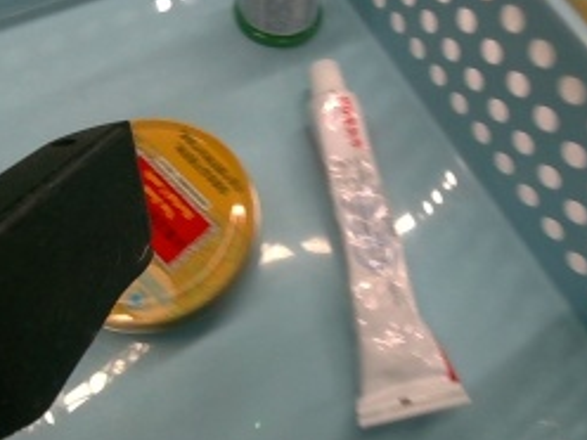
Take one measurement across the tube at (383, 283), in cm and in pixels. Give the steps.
Actual size ≈ 13.2 cm
Edges: (333, 62), (414, 415)
Apparent size = √((414 - 333)² + (415 - 62)²) = 362 px
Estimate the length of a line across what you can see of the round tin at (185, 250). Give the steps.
Actual size ≈ 6.3 cm
Edges: (176, 321), (201, 131)
Apparent size = √((201 - 176)² + (321 - 131)²) = 192 px
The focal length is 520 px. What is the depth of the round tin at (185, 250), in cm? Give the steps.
Depth = focal length × actual size / apparent size = 520 × 6.3 / 192 = 17.1 cm
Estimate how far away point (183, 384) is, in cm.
16.9
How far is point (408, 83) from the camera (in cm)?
22.6
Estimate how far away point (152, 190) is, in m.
0.167
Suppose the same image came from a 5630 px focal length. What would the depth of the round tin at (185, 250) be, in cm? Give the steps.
Depth = focal length × actual size / apparent size = 5630 × 6.3 / 192 = 184.7 cm
